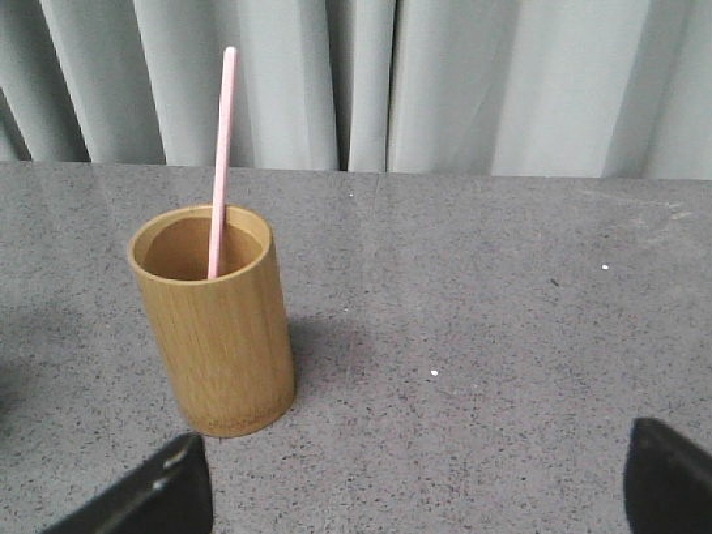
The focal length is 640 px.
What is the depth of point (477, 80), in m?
0.666
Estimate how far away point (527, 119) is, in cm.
69.8
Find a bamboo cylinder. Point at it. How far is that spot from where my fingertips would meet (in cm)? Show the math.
Where the fingertips would meet: at (430, 474), depth ≈ 11.7 cm
Bamboo cylinder: at (222, 336), depth ≈ 35.9 cm
Forward = object depth − fingertip depth = 35.9 − 11.7 = 24.2 cm
Right of the fingertips ≈ -10.9 cm
Down from the fingertips ≈ -1.1 cm
Total distance = √(forward² + right² + down²) = √(24.2² + (-10.9)² + (-1.1)²) = 26.6 cm
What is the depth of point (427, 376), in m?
0.466
